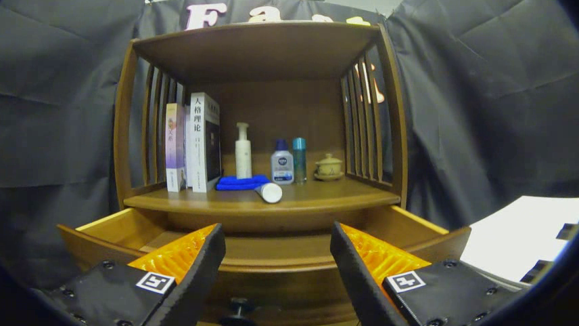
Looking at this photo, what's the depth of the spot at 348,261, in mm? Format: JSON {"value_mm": 109}
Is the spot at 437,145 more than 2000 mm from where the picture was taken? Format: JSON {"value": false}
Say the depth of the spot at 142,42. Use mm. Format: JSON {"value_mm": 327}
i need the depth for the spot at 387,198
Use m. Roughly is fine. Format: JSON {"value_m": 0.37}
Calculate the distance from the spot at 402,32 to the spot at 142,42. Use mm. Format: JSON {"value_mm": 1540}
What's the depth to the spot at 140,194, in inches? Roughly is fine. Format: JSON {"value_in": 16}
